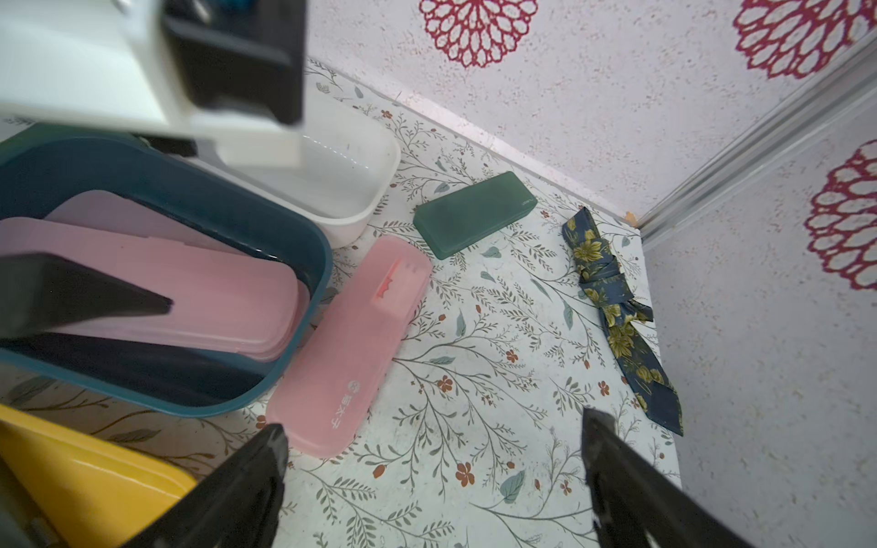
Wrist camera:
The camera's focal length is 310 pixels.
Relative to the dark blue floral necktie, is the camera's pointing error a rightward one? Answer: no
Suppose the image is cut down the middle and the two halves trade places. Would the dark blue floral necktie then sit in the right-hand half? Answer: no
